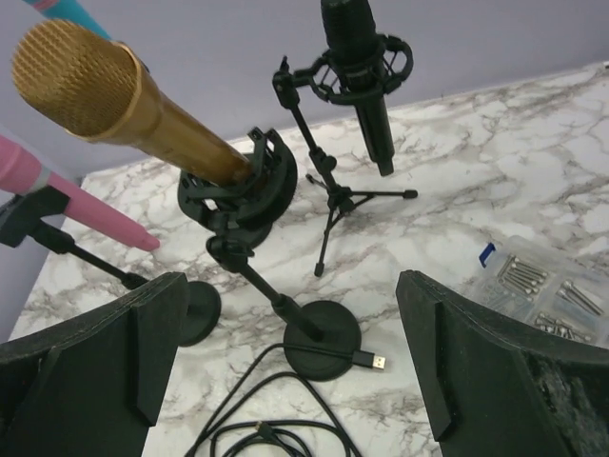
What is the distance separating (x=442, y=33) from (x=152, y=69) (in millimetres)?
503

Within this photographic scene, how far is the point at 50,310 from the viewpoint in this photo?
737 millimetres

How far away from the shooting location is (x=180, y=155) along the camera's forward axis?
0.23 meters

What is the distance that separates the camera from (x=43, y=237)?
39.5 cm

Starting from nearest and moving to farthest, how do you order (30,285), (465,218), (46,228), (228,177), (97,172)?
(228,177) < (46,228) < (465,218) < (30,285) < (97,172)

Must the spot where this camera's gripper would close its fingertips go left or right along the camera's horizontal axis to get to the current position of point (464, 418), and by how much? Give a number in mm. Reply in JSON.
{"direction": "right", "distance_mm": 43}

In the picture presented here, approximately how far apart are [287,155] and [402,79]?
132 mm

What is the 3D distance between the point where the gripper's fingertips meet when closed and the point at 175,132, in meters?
0.12

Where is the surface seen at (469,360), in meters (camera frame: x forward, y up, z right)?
(0.084, -0.029, 0.037)

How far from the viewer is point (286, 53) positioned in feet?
2.07

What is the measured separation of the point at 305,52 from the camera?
24.63 inches

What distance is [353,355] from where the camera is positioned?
0.47 m

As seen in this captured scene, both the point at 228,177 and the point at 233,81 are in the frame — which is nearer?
the point at 228,177

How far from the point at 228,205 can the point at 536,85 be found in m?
0.58

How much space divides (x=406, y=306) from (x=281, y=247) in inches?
19.45

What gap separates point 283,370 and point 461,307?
1.505ft

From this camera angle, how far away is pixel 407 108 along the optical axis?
2.237ft

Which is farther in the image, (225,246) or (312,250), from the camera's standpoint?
(312,250)

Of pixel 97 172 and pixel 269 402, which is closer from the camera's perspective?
pixel 269 402

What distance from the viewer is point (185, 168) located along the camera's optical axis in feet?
0.82

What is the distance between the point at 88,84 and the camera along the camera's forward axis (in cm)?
15.1

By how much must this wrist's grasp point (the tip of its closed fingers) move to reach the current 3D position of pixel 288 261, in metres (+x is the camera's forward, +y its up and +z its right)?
(0.454, -0.030, -0.023)

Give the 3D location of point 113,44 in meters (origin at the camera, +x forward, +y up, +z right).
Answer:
(0.162, 0.082, -0.085)

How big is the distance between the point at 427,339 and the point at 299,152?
2.085 ft

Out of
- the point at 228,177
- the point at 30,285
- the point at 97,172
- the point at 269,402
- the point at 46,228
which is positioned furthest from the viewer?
the point at 97,172

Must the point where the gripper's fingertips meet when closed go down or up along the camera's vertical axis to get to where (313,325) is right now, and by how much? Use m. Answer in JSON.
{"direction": "down", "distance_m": 0.099}

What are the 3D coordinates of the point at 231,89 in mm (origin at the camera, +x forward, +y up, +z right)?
(703, 267, -142)
